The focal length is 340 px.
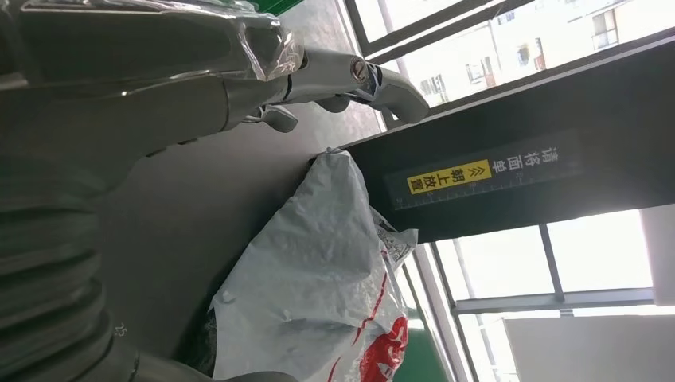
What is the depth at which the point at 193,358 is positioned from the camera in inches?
9.73

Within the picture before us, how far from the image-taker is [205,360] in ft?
0.805
